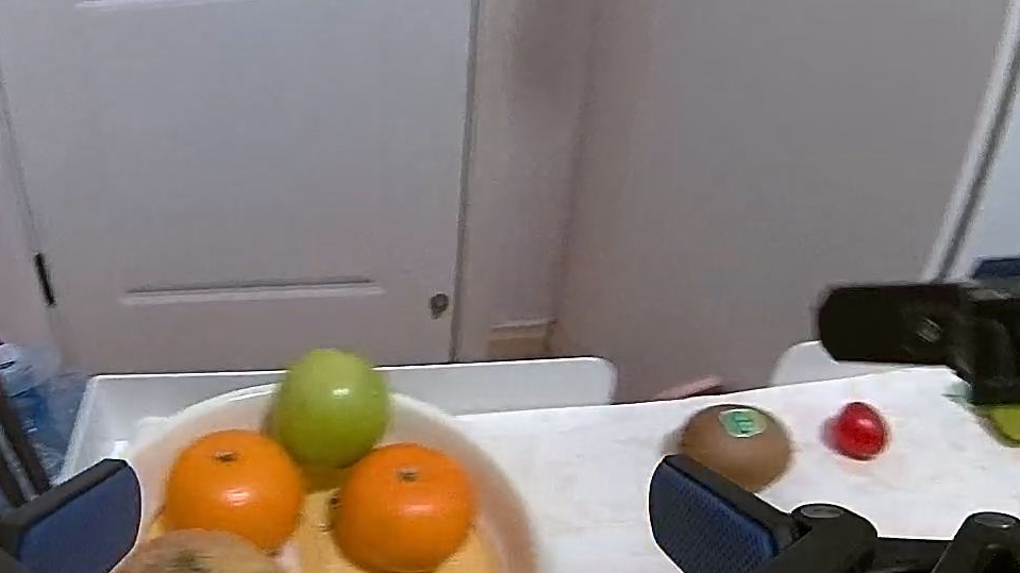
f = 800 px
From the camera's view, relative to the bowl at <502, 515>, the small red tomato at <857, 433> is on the right.
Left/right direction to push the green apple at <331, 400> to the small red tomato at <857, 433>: right.
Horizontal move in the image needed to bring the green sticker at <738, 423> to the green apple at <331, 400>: left.
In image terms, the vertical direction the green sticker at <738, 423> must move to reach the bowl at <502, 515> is down.
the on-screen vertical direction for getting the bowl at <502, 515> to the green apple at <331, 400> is up
